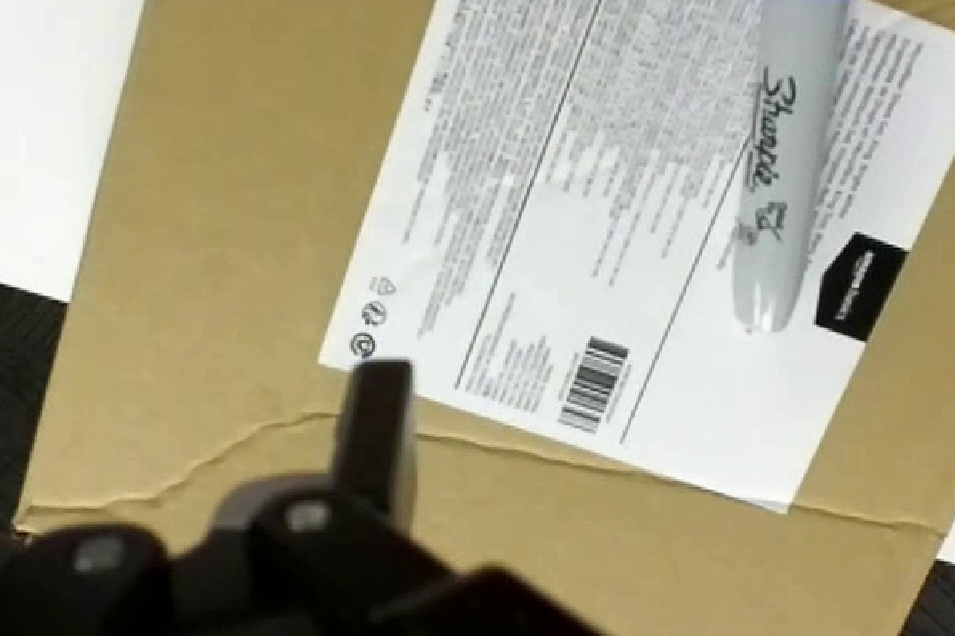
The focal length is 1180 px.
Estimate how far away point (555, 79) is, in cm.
29.8
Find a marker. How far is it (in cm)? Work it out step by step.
Location: (803, 69)
Edges: (762, 40), (843, 51)
Size in pixels = sqrt((843 - 762)^2 + (51 - 40)^2) = 82 px
Actual size ≈ 1.9 cm
Depth = focal length * actual size / size in pixels = 1180 * 1.9 / 82 = 27.3 cm
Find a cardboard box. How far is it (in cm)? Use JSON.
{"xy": [201, 213], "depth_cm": 30.5}
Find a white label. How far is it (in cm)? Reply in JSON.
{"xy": [587, 183], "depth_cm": 30.6}
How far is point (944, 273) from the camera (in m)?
0.313
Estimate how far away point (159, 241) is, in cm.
30.7
